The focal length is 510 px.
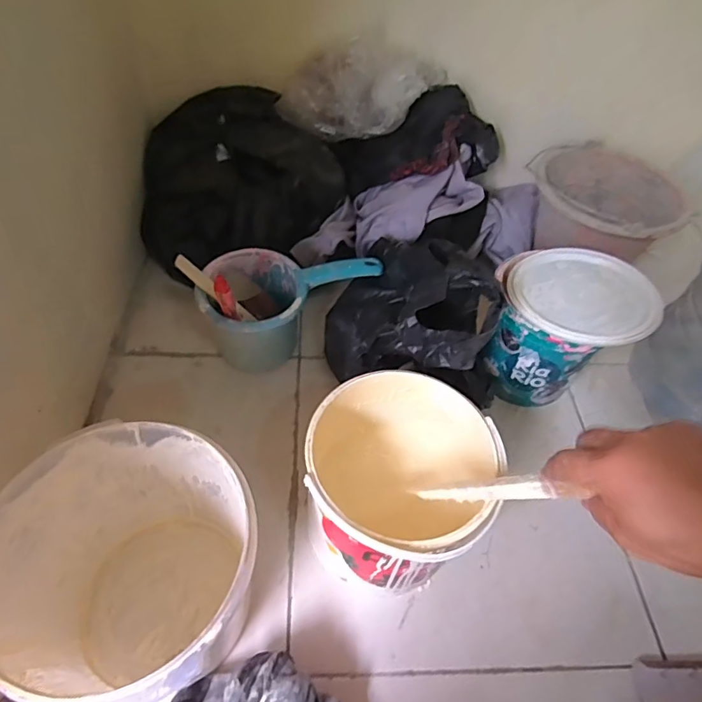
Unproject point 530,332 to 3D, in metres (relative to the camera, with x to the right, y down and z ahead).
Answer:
(0.212, -0.022, 0.600)

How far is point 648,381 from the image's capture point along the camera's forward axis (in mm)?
674

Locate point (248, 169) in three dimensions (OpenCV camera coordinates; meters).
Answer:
(-0.145, -0.255, 0.714)

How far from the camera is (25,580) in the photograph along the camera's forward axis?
436 millimetres

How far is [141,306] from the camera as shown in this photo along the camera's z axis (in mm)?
760

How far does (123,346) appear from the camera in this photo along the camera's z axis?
72.8 cm

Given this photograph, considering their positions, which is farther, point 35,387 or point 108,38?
point 108,38

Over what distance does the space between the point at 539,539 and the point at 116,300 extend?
649 mm

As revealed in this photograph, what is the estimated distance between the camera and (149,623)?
1.681 feet

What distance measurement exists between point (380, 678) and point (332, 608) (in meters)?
0.080

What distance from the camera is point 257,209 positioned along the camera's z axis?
724 millimetres

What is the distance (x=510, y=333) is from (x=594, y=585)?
298 millimetres

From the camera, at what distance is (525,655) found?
20.70 inches

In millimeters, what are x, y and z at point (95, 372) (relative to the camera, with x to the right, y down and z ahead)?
(-339, 29, 675)

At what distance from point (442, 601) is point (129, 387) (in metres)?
0.460

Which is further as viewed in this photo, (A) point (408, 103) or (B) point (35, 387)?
(A) point (408, 103)

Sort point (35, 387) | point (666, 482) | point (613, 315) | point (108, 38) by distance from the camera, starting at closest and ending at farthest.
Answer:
1. point (666, 482)
2. point (35, 387)
3. point (613, 315)
4. point (108, 38)

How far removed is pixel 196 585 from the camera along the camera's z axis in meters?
0.538

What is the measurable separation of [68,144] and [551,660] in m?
0.781

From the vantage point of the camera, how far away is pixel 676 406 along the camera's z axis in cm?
64.4

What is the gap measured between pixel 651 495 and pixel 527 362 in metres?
0.364

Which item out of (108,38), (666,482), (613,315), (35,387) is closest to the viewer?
(666,482)

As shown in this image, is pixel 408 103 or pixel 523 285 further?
pixel 408 103
